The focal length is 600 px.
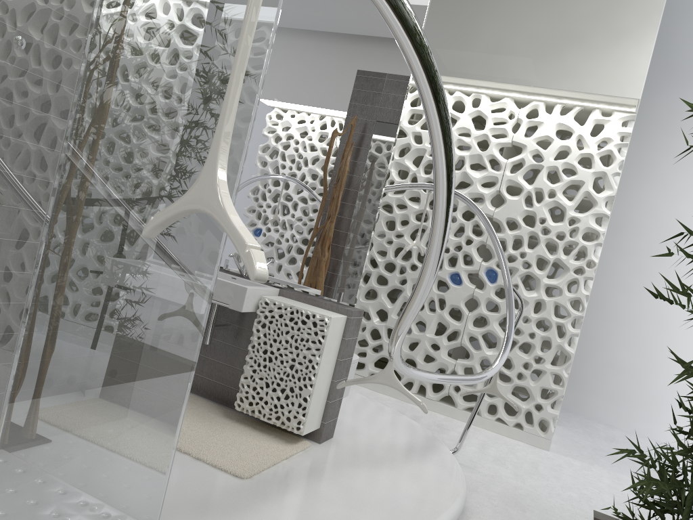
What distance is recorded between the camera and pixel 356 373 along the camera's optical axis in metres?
6.14

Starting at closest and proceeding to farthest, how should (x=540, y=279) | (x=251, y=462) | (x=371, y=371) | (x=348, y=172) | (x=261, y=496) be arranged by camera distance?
(x=261, y=496) → (x=251, y=462) → (x=348, y=172) → (x=540, y=279) → (x=371, y=371)

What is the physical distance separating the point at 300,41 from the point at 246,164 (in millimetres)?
905

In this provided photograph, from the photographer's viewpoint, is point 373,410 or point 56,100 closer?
point 56,100

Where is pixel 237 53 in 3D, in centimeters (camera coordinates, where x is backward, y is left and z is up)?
(-95, 17, 33)

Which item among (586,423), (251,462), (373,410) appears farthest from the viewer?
(586,423)

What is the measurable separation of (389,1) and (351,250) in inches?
107

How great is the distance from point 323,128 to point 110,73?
7.99 ft

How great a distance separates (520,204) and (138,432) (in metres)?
4.42

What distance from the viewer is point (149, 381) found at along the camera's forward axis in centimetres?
205

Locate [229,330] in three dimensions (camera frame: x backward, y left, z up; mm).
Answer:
(-3981, 774, -465)

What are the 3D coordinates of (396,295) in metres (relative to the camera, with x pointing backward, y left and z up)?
(-7.26, -0.61, -0.43)

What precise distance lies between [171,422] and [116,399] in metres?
0.35

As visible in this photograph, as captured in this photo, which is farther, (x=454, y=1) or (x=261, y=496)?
(x=454, y=1)

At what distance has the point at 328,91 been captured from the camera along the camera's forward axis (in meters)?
3.96

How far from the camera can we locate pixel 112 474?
1991mm

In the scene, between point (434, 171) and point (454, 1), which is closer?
point (434, 171)

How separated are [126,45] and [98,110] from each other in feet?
0.65

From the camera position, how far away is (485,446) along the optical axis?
507 cm

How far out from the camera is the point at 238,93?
957mm

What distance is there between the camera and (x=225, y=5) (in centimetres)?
195

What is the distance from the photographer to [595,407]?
735 cm

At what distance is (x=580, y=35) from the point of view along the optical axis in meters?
5.15
